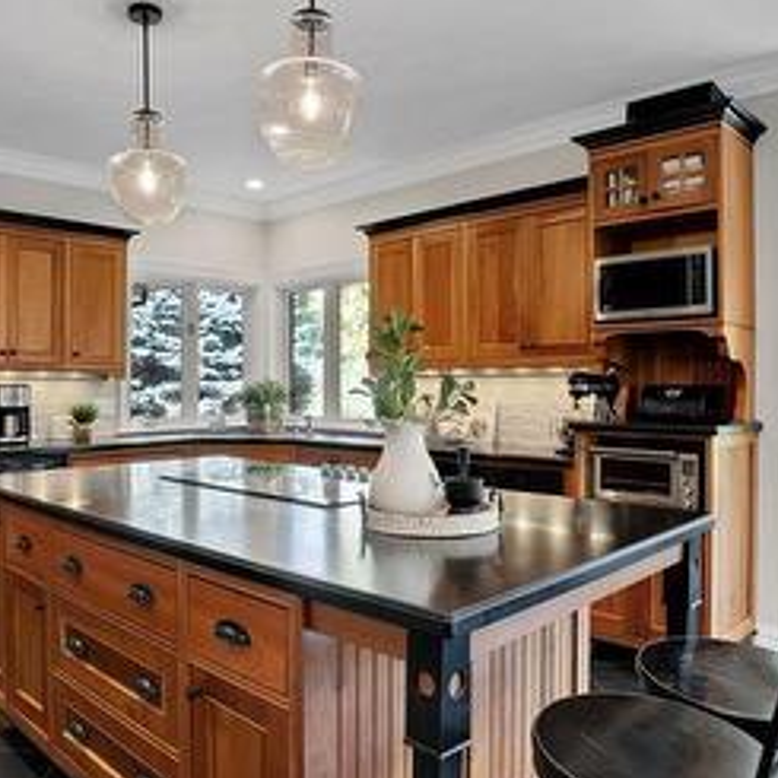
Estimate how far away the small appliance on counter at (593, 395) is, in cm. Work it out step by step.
Endpoints: (567, 391), (621, 391)
Physical size ≈ 28.1 cm
Size in pixels = 621 - 567 = 54 px
Focal length ≈ 780 px
Depth = focal length * physical size / size in pixels = 780 * 28.1 / 54 = 405.9 cm
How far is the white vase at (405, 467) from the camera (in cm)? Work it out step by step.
Endpoints: (404, 418), (404, 515)
Physical size ≈ 24.0 cm
Size in pixels = 515 - 418 = 97 px
Depth = focal length * physical size / size in pixels = 780 * 24.0 / 97 = 193.0 cm
